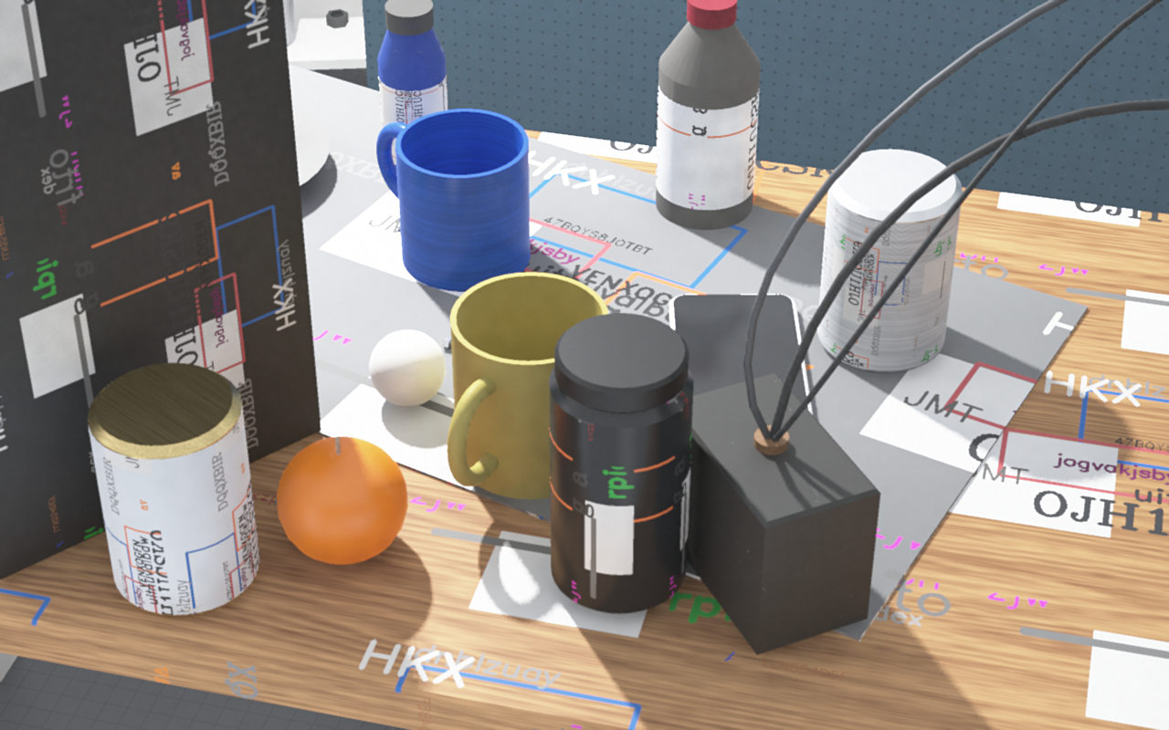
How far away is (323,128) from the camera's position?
4.783ft

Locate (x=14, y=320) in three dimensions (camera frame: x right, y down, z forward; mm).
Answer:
(-272, -21, 1057)

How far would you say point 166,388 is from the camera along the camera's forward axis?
1082 millimetres

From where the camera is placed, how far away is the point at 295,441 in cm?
121.9

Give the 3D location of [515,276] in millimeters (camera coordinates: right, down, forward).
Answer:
(-37, -48, 1192)

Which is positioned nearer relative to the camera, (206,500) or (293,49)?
(206,500)

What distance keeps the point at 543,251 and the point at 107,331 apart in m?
0.352

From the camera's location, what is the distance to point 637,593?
109.6 centimetres

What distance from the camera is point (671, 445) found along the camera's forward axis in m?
1.051

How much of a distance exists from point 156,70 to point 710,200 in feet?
1.444

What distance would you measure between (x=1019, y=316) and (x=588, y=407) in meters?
0.384

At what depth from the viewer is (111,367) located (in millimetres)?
1110

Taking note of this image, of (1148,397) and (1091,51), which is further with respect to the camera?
(1148,397)

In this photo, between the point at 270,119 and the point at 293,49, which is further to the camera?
the point at 293,49

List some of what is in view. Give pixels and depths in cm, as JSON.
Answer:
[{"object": "can", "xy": [175, 488], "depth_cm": 105.8}, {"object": "mug", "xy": [509, 391], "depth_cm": 114.0}]

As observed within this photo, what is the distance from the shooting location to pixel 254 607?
111.7 cm

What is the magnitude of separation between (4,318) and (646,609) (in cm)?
34.3

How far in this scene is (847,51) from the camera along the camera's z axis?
68.12 inches
